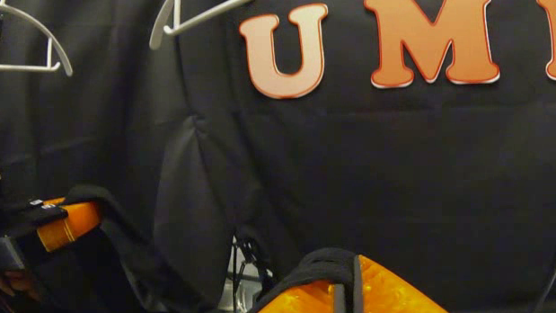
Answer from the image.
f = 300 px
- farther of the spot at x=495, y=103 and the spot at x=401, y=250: The spot at x=401, y=250
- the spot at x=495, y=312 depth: 66 cm
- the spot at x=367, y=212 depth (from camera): 76 cm
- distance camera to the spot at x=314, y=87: 74 cm
